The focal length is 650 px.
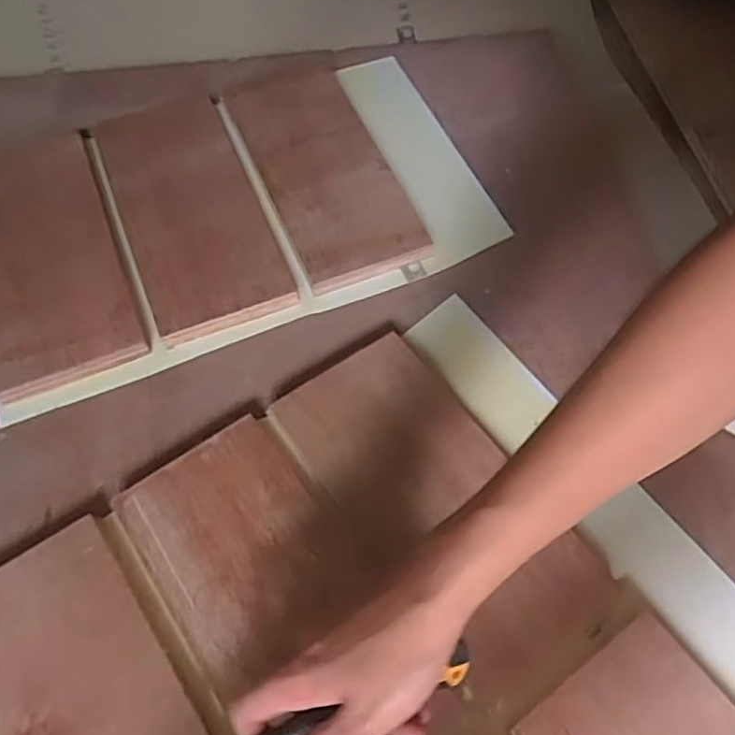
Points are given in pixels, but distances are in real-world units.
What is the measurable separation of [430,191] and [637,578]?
1.266 ft

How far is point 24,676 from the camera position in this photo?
0.407m

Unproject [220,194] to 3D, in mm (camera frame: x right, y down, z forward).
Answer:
(-134, -157, 609)

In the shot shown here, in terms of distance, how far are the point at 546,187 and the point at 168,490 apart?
46.0 centimetres

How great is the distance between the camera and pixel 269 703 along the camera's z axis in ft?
1.058

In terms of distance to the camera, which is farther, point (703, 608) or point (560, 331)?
point (560, 331)

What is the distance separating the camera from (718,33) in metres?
0.725

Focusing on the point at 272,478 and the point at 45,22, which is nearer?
the point at 272,478

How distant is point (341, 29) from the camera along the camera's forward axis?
2.835 feet

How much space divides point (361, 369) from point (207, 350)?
0.140 metres

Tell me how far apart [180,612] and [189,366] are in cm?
20.2

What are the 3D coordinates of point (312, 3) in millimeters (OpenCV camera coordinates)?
(-66, -445, 822)

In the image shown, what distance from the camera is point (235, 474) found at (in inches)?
18.53

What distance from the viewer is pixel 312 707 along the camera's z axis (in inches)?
12.48

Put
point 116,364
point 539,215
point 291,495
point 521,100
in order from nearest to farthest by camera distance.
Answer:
1. point 291,495
2. point 116,364
3. point 539,215
4. point 521,100

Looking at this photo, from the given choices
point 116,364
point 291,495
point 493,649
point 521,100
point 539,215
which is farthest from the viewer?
point 521,100

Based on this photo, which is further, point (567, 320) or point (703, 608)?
point (567, 320)

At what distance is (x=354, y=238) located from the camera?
1.909 ft

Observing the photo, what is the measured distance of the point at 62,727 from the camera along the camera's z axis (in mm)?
393

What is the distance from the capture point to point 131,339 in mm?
541

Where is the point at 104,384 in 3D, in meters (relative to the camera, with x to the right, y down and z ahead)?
(-0.215, 0.015, 0.543)

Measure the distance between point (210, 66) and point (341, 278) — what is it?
345 millimetres

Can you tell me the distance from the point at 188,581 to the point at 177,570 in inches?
0.44
